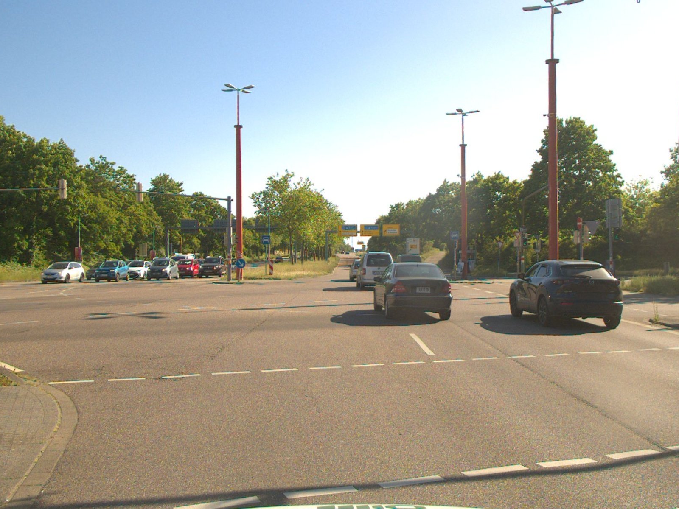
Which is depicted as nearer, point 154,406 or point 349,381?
point 154,406

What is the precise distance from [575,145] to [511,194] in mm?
9045

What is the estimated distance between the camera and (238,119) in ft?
154

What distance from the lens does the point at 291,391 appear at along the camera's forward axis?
8.20 metres

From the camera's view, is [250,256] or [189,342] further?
[250,256]

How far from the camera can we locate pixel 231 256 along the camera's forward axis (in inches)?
1788

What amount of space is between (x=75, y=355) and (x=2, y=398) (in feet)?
10.6

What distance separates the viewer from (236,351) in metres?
11.5

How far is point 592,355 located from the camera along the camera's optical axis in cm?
1131

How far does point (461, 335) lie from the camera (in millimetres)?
14005

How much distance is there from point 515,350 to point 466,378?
3.14 metres

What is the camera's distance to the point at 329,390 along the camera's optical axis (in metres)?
8.32

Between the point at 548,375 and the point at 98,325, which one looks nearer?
the point at 548,375

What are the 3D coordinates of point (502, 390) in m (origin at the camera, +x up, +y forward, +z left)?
(-1.57, 8.36, -1.98)

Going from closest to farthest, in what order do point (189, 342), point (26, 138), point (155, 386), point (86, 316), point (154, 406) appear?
point (154, 406)
point (155, 386)
point (189, 342)
point (86, 316)
point (26, 138)

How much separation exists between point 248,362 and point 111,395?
2661 mm

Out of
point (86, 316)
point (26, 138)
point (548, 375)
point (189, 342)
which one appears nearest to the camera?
point (548, 375)

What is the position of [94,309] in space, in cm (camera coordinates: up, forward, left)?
(-158, 2060, 738)

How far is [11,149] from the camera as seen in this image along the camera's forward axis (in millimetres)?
62496

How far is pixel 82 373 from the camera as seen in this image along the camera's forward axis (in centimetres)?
946

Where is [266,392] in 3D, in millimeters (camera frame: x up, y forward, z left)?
(-1568, 8180, 868)

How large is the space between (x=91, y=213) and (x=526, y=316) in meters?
64.6

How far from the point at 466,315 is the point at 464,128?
37.8m
